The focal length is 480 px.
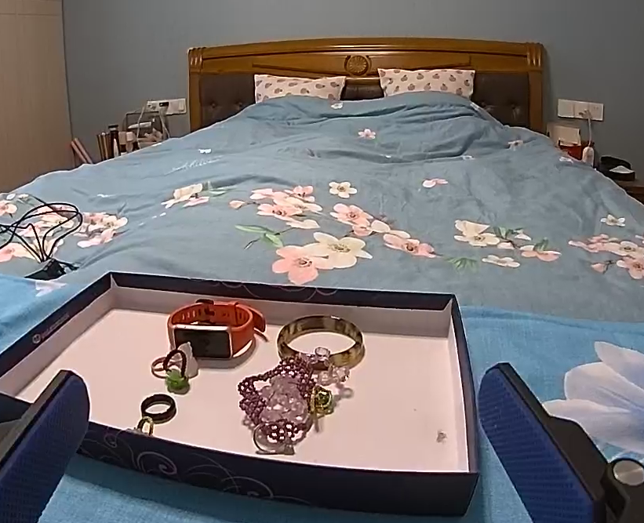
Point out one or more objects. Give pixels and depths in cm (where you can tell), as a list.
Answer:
- orange smartwatch [214, 325]
- purple bead bracelet [279, 404]
- gold bangle [320, 337]
- black ring [158, 408]
- white floor [114, 349]: 34.2 cm

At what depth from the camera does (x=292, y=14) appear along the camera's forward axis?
7.226 ft

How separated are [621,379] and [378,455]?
0.189 meters

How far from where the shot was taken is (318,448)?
25.4 cm

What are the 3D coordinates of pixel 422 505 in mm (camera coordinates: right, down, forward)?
(49, 115, 203)

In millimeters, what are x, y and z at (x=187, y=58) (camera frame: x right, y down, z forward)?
(-721, -1111, 2398)

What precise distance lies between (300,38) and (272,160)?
54.22 inches

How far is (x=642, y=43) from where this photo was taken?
1.848 meters

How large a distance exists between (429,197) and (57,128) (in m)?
2.501

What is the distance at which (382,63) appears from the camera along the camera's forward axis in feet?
6.975

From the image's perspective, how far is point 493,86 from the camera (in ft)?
6.594

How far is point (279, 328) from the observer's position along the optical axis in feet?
1.232

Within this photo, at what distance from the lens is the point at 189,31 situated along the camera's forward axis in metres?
2.340

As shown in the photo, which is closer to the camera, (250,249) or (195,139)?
(250,249)

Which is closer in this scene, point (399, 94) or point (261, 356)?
point (261, 356)

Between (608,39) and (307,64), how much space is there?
1.538 m

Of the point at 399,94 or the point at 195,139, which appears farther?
the point at 399,94

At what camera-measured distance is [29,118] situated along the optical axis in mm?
2334
